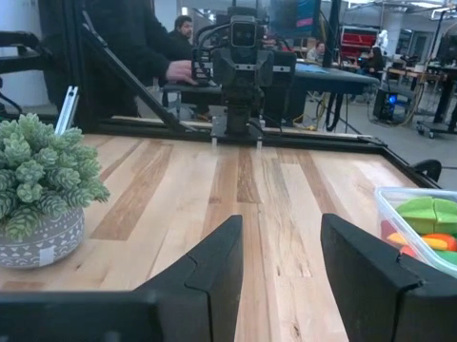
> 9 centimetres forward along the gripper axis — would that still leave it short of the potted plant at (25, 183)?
yes
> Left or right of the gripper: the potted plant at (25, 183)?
left
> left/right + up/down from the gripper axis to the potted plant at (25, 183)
20.9 centimetres left / 4.6 centimetres down
